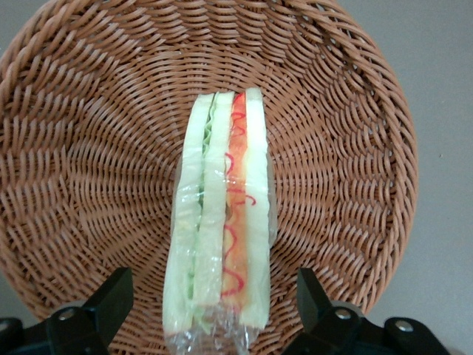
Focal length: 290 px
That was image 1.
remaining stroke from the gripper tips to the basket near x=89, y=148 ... 7.4 centimeters
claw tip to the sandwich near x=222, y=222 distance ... 3.9 centimeters
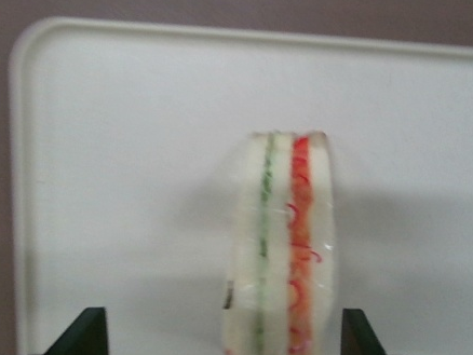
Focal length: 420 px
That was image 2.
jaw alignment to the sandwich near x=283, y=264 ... Right by 2.5 centimeters / up by 0.1 centimeters
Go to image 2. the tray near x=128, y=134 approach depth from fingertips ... 12.1 centimeters
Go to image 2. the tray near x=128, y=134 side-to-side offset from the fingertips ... Left by 7.2 centimeters
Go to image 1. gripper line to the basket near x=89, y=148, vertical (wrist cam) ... Up by 6.7 centimeters
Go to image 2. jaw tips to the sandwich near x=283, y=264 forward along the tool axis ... 5.5 centimeters
